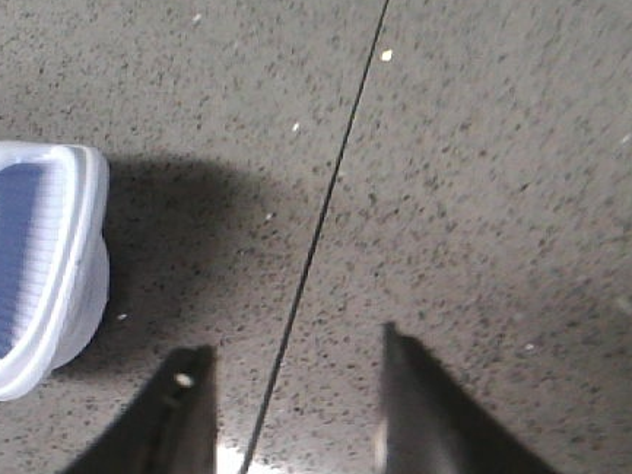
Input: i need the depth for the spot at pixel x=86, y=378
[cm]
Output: Around 33.3 centimeters
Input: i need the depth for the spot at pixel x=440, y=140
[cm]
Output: Around 31.4 centimeters
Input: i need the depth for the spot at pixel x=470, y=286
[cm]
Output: Around 29.6 centimeters
